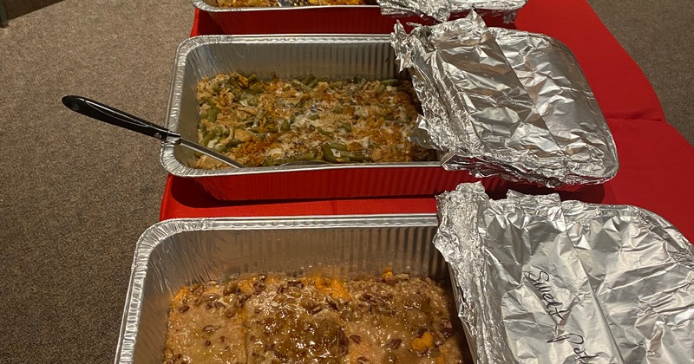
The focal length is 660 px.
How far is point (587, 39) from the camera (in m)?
1.032
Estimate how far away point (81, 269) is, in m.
1.106
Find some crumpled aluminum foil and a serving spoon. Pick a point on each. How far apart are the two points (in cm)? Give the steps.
Crumpled aluminum foil: at (506, 103), depth: about 82.8 cm
Serving spoon: at (139, 125), depth: about 76.0 cm
Gap in the image plane: about 44.3 cm
Depth gap = 82.8 - 76.0 = 6.8 cm
Total distance = sqrt(gap in the image plane^2 + depth gap^2) = sqrt(44.3^2 + 6.8^2) = 44.8 cm
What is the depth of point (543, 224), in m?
0.700
